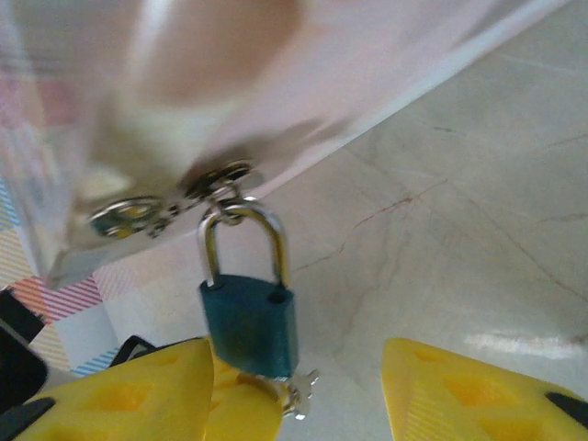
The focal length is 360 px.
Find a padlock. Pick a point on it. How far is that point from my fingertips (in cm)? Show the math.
Where the fingertips would meet: pixel (295, 357), depth ≈ 9.3 cm
Padlock: pixel (248, 310), depth ≈ 9.0 cm
Forward = object depth - fingertip depth = 9.0 - 9.3 = -0.3 cm
Right of the fingertips ≈ -1.2 cm
Down from the fingertips ≈ -1.3 cm
Total distance = √(forward² + right² + down²) = √((-0.3)² + (-1.2)² + (-1.3)²) = 1.8 cm
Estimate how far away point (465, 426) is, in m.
0.054
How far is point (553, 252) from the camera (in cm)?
8.5
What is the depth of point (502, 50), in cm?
8.1
